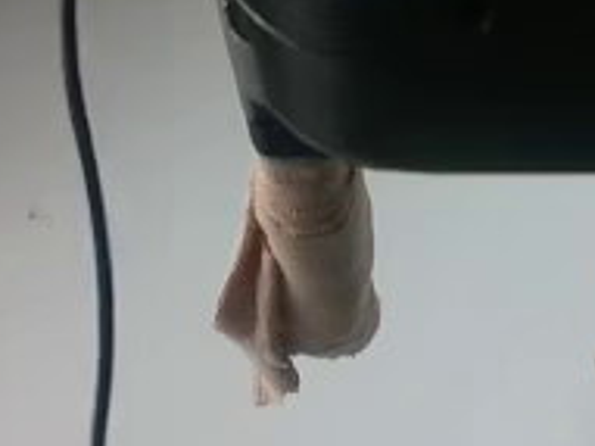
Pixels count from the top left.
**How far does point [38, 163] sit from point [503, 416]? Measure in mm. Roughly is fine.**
Taking depth into account, point [503, 416] and point [38, 163] are 752 mm apart.

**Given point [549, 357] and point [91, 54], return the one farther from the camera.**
Of point [549, 357] and point [91, 54], the one farther from the camera is point [91, 54].

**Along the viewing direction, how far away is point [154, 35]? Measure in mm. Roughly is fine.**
The camera sees point [154, 35] at a depth of 1562 mm.

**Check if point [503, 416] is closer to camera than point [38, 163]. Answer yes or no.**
Yes

